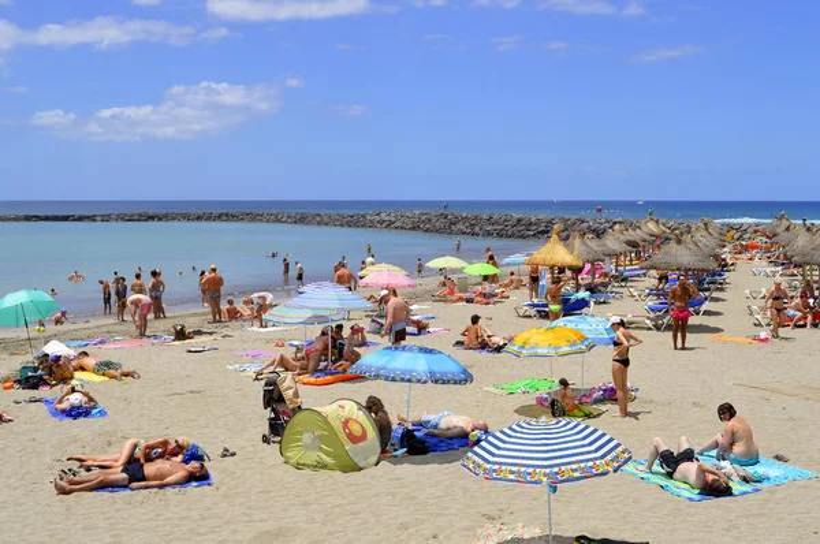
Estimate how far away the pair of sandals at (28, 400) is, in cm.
1086.3
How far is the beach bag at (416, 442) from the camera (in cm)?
845.3
